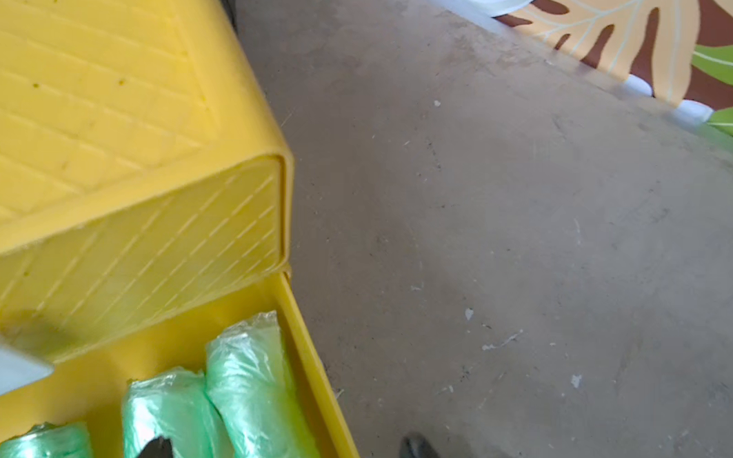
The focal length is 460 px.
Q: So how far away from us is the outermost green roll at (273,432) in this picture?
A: 182 mm.
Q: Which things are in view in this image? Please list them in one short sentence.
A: In view are a yellow plastic storage unit with an open drawer, green plastic rolls, a grey floor with small debris, and a leaf-patterned surface.
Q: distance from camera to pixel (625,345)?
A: 341 mm.
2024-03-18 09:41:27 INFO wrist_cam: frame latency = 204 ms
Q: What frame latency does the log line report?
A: The log line reports a frame latency of 204 ms.
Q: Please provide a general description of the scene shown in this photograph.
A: The photograph looks down on a yellow plastic storage unit with an open drawer holding rolls of thin, translucent green plastic. Beside it is a worn grey floor scattered with small pale specks of debris. A surface with a colourful leaf pattern is visible in the upper right corner.
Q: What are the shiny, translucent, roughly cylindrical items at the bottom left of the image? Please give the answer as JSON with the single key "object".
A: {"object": "rolls of thin green plastic"}
